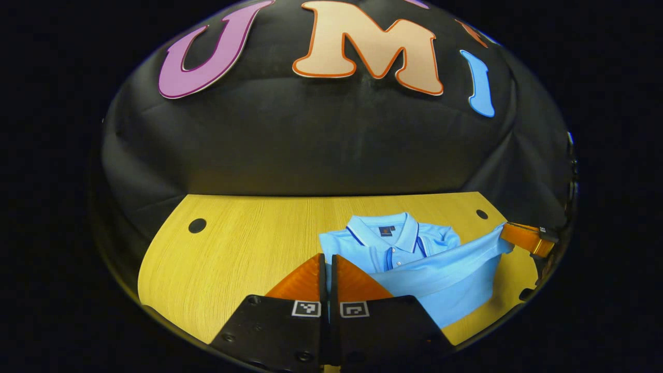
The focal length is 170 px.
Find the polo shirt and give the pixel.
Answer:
(415,270)

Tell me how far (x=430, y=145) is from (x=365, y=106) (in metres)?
0.199

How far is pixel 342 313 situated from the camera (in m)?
0.057

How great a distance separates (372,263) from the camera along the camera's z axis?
0.254 meters

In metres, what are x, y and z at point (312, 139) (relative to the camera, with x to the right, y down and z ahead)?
(-0.038, -0.113, 0.322)

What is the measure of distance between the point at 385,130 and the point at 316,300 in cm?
34.8

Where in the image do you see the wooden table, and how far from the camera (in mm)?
(243, 249), 269 mm

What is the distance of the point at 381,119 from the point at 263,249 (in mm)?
374

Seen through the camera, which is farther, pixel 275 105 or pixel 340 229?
pixel 340 229

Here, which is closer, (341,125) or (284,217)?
(341,125)

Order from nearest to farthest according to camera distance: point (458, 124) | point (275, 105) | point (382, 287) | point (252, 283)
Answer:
point (382, 287), point (252, 283), point (275, 105), point (458, 124)

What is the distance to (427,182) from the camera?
42.6 cm

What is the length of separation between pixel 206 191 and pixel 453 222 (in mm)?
698

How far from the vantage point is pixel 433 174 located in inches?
16.17

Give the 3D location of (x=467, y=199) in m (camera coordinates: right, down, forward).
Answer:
(0.478, 0.044, 0.433)

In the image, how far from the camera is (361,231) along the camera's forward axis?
1.032ft

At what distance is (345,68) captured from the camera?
22.5 cm

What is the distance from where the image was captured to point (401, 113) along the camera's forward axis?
294 mm

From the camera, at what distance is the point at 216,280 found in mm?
195
